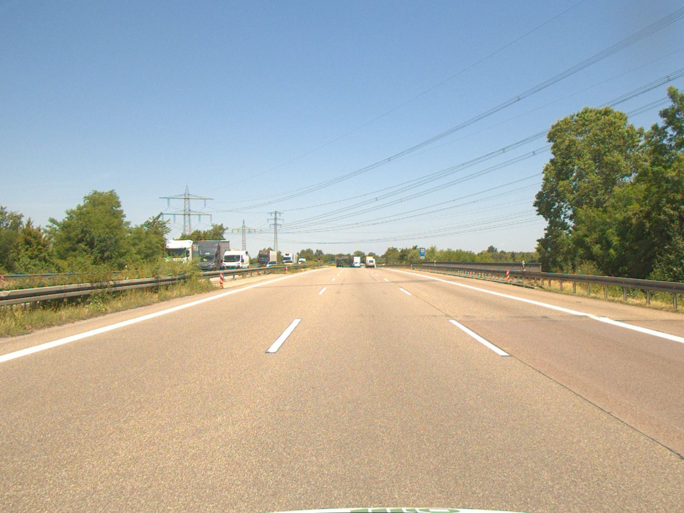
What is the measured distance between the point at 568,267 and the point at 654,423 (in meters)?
32.9

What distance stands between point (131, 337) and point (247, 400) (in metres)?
6.82

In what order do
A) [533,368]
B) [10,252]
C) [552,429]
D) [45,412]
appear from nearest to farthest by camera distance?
[552,429]
[45,412]
[533,368]
[10,252]

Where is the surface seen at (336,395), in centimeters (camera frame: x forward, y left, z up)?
(793, 6, -152)

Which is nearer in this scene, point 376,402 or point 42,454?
point 42,454

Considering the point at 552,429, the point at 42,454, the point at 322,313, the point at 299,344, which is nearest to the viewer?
the point at 42,454

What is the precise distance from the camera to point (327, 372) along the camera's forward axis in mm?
9338

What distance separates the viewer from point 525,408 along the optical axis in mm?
7064

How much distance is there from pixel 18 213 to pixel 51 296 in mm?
52223

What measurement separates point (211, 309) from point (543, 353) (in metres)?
12.0

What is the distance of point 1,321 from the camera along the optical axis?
1420 centimetres

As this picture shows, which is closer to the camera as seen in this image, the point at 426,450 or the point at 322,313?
the point at 426,450

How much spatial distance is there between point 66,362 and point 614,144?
1996 inches

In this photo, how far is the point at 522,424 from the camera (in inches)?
256

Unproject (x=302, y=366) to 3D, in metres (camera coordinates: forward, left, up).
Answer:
(9.84, 0.55, -1.48)

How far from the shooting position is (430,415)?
6756 mm

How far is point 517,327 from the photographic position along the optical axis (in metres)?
15.2

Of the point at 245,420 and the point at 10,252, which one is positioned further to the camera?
the point at 10,252

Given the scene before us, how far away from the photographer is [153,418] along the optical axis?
6694mm

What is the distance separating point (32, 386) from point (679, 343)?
10.6m

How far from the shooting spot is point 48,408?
7233 millimetres

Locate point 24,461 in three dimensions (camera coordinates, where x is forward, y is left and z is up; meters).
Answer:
(5.28, 2.38, -1.46)

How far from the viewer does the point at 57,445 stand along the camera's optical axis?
569cm
